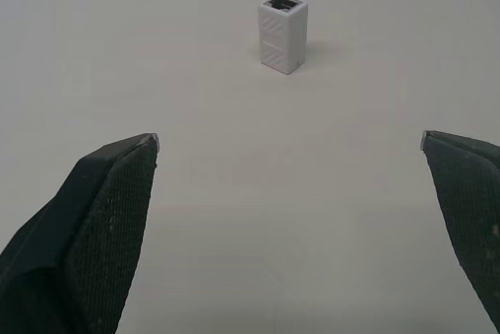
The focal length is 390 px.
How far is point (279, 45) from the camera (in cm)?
21.2
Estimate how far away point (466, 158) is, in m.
0.08
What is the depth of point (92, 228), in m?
0.06
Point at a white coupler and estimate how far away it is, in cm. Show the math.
Position in the image: (282, 33)
Edge pixels: (259, 34), (306, 34)
Size in pixels = 306 - 259 = 47 px
Physical size ≈ 2.6 cm
Depth = focal length * physical size / size in pixels = 390 * 2.6 / 47 = 21.6 cm
